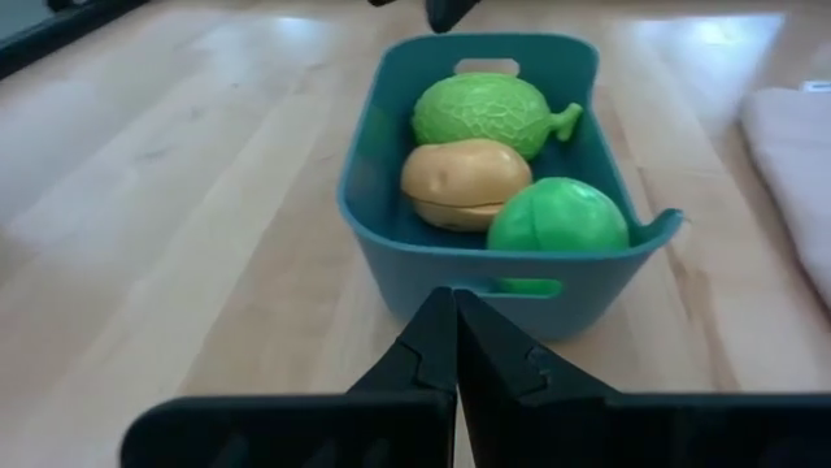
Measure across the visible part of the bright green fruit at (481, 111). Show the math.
True span ~ 7.9 cm
Opposite edges: (417, 102), (574, 125)
Span in pixels = sqrt((574 - 417)**2 + (125 - 102)**2) = 159 px
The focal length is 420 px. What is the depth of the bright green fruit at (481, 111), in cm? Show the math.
Depth = focal length * true span / span in pixels = 420 * 7.9 / 159 = 20.9 cm
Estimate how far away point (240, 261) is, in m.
0.195
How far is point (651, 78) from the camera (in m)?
0.306
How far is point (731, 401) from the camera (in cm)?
3.5
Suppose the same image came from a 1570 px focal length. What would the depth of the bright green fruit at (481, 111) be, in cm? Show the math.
Depth = focal length * true span / span in pixels = 1570 * 7.9 / 159 = 78.0 cm
